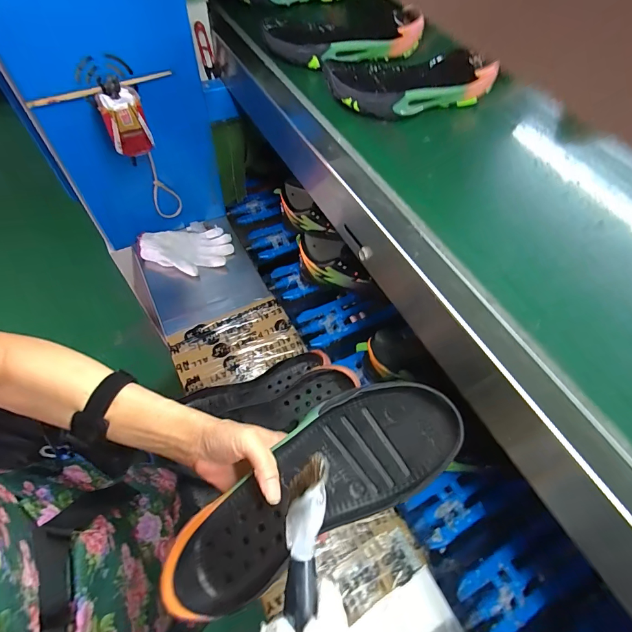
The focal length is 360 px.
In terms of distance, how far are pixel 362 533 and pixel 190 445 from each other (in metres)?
0.365

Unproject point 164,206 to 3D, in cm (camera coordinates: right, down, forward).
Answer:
(-34.4, -24.7, 82.3)

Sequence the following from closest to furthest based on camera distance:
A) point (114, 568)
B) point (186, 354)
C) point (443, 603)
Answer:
point (114, 568)
point (443, 603)
point (186, 354)

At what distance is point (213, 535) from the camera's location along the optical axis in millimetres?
336

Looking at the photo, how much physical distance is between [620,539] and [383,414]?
0.669 metres

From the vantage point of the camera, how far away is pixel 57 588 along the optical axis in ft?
1.044

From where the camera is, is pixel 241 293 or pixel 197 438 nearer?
pixel 197 438

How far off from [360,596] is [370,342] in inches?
15.27

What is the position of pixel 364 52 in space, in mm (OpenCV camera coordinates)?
(80, -437, 601)

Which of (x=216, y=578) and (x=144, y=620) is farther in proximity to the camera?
(x=144, y=620)

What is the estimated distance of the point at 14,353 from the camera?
34.7 cm

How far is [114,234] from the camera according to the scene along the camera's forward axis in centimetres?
82.5

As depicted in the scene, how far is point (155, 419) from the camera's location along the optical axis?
358 millimetres

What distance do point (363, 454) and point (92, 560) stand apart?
0.894 feet

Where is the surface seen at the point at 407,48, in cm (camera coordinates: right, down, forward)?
(15.6, -45.3, 61.6)

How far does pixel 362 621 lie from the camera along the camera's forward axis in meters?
0.538

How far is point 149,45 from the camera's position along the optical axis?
628 millimetres

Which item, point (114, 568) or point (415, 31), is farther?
point (415, 31)

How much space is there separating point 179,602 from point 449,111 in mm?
685

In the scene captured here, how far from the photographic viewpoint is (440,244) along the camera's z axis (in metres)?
0.406

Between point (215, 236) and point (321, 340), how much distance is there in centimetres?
36.1

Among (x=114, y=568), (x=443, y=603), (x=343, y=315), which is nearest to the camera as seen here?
(x=114, y=568)

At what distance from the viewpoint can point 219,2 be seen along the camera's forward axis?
0.677 m
